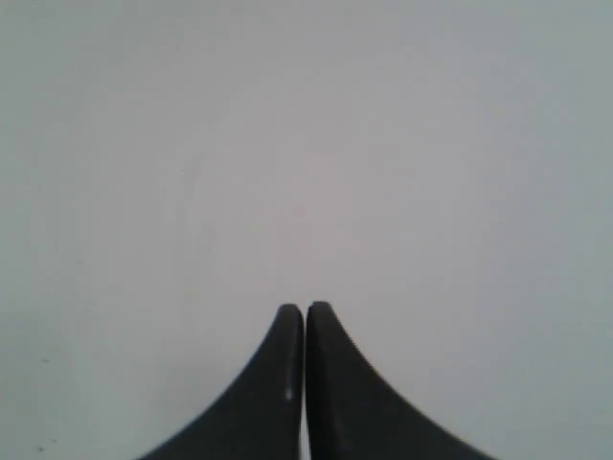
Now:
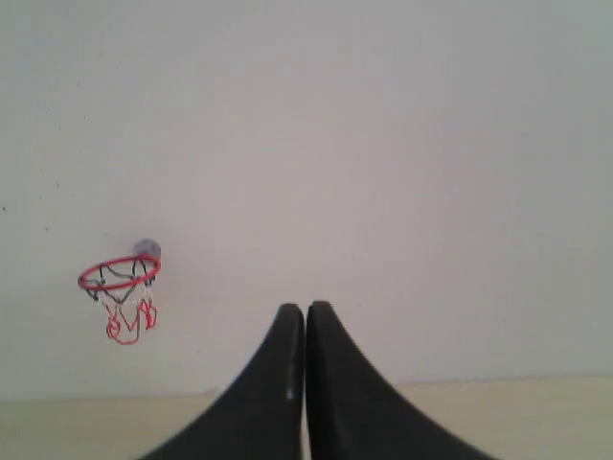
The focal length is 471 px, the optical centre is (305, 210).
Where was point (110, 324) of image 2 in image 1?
out of view
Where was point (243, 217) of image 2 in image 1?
out of view
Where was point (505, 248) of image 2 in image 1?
out of view
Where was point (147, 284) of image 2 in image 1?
out of view
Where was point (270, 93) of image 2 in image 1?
hidden
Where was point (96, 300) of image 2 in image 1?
out of view
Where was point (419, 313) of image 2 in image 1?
out of view
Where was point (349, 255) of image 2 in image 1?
out of view
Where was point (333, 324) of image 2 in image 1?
on the gripper
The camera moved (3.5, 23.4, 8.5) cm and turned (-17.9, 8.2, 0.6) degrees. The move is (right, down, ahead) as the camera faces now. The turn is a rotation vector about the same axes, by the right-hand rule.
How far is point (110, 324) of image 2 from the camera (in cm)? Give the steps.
Match in image 1: out of view, so can't triangulate
Depth by eye ≈ 71.2 cm
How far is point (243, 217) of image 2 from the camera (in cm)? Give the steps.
Match in image 1: out of view, so can't triangulate
Depth by eye ≈ 67.4 cm
